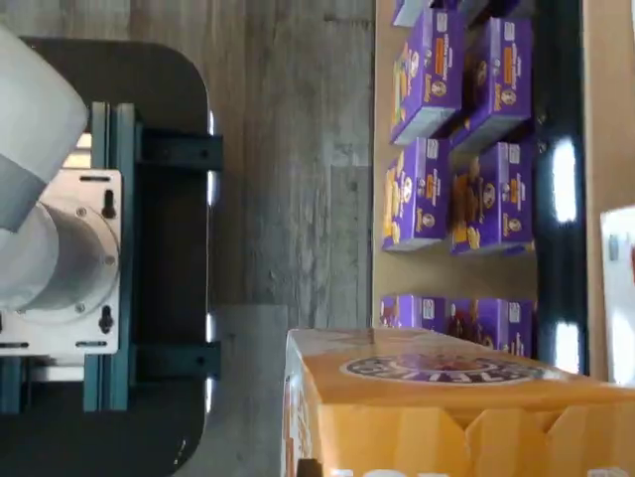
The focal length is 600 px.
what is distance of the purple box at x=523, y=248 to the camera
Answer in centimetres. 89.0 cm or so.
